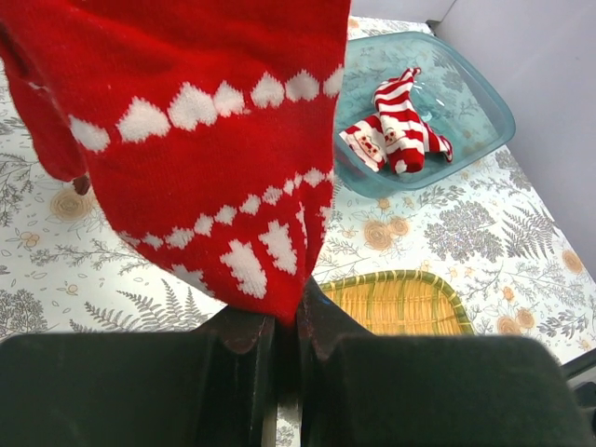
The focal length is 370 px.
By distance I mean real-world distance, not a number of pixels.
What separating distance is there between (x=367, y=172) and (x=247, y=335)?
0.377m

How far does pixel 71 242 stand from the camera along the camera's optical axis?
365 mm

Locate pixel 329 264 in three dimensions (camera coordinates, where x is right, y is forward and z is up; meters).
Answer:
(0.047, 0.447, -0.045)

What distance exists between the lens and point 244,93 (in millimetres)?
80

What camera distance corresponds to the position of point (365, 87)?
0.633 m

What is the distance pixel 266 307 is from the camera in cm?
9.2

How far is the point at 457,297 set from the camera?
440 millimetres

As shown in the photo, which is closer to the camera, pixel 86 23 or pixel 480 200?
pixel 86 23

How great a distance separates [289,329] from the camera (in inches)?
3.69

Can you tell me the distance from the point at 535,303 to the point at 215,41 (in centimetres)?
60.5

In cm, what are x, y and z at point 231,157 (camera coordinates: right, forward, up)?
(-1.3, 8.1, 1.5)

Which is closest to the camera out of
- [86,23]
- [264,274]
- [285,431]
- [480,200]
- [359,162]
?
[86,23]

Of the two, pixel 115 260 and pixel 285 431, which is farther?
pixel 115 260

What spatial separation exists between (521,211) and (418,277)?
30.6 cm

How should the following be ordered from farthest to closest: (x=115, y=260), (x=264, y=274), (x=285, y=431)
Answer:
1. (x=115, y=260)
2. (x=285, y=431)
3. (x=264, y=274)

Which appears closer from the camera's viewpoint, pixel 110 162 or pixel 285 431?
pixel 110 162

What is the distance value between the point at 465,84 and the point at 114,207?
707mm

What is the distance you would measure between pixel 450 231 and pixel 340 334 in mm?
514

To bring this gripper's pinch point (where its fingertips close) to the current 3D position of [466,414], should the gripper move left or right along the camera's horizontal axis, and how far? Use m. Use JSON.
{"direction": "right", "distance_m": 0.016}

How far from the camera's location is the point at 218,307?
1.258ft

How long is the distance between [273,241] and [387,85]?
21.57 inches

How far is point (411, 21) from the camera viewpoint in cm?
80.4

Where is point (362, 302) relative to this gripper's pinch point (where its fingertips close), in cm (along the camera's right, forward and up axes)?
(8.3, 26.6, -6.8)

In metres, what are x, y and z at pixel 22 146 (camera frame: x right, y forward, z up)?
(-0.293, 0.394, 0.088)

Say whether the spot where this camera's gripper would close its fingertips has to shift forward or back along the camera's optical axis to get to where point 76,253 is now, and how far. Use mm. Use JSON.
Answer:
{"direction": "forward", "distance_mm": 212}

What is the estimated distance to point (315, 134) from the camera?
0.091 metres

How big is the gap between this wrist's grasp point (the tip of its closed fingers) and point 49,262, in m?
0.307
